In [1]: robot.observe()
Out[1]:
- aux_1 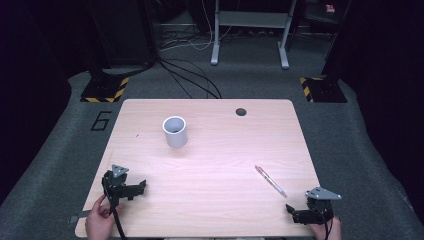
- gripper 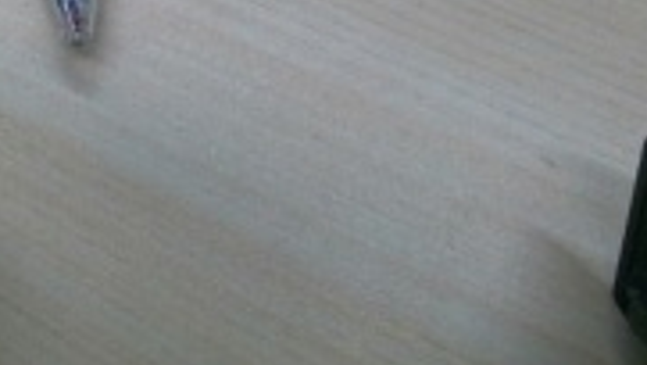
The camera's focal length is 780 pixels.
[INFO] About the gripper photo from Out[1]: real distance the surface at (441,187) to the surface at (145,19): 1.9 inches
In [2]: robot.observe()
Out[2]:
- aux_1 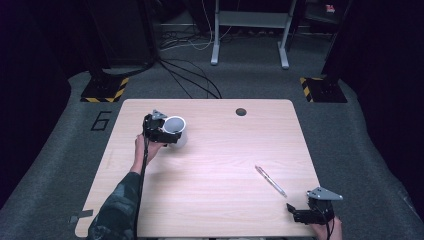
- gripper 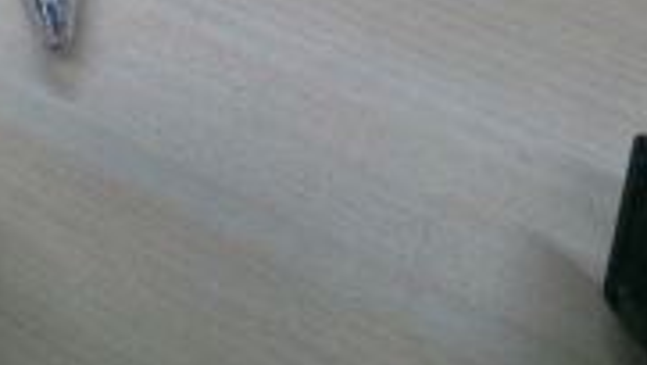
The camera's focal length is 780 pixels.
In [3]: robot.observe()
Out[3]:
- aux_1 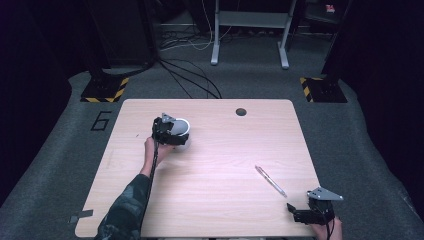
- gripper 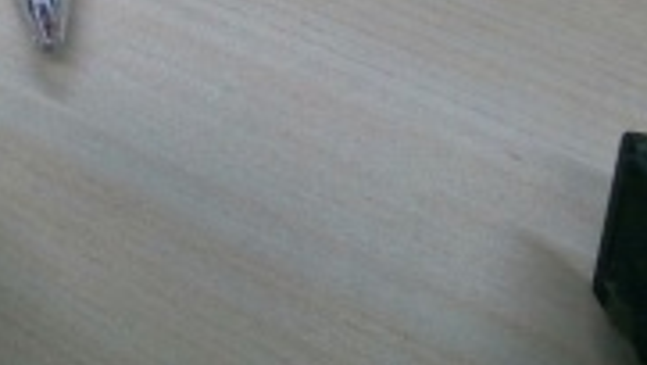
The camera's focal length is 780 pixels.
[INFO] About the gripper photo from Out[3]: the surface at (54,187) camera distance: 4.1 inches
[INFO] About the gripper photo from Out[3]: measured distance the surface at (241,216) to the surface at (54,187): 1.0 inches
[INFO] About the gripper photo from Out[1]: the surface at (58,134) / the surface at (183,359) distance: 1.4 inches
